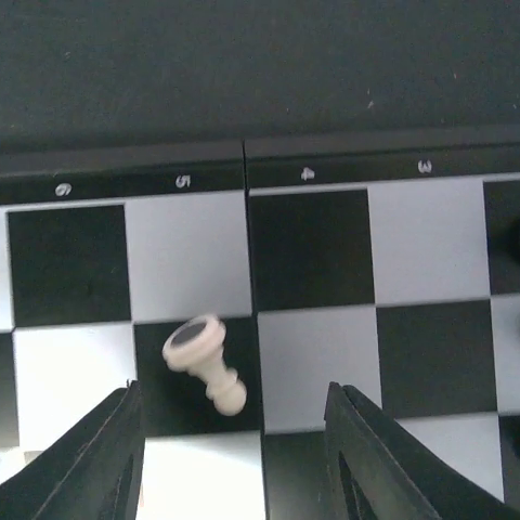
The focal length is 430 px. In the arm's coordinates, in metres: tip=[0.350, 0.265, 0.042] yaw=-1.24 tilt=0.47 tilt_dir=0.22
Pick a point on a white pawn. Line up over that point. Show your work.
White pawn: pixel (194, 351)
Going straight down, the gripper lands at: (231, 394)
Offset right in the picture ≈ -0.010 m
Offset up in the picture ≈ 0.012 m
Picture right, in the arm's axes = (cos(yaw), sin(yaw)) = (cos(-1.24), sin(-1.24)) = (0.325, -0.946)
Picture up, in the arm's axes = (-sin(yaw), cos(yaw)) = (0.946, 0.325)
Move = offset right × picture right + offset up × picture up = -0.010 × (0.325, -0.946) + 0.012 × (0.946, 0.325) = (0.008, 0.013) m
New position = tip + move = (0.350, 0.265) + (0.008, 0.013) = (0.358, 0.278) m
Distance to move = √(0.008² + 0.013²) = 0.015 m
Lined up already (within 0.02 m)? 0.015 < 0.02, so yes
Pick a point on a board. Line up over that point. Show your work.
Board: pixel (364, 271)
Going straight down, the gripper lands at: (231, 394)
Offset right in the picture ≈ 0.035 m
Offset up in the picture ≈ 0.030 m
Picture right, in the arm's axes = (cos(yaw), sin(yaw)) = (cos(-1.24), sin(-1.24)) = (0.325, -0.946)
Picture up, in the arm's axes = (-sin(yaw), cos(yaw)) = (0.946, 0.325)
Move = offset right × picture right + offset up × picture up = 0.035 × (0.325, -0.946) + 0.030 × (0.946, 0.325) = (0.040, -0.023) m
New position = tip + move = (0.350, 0.265) + (0.040, -0.023) = (0.390, 0.242) m
Distance to move = √(0.040² + (-0.023)²) = 0.046 m
Lined up already (within 0.02 m)? 0.046 ≥ 0.02, so no
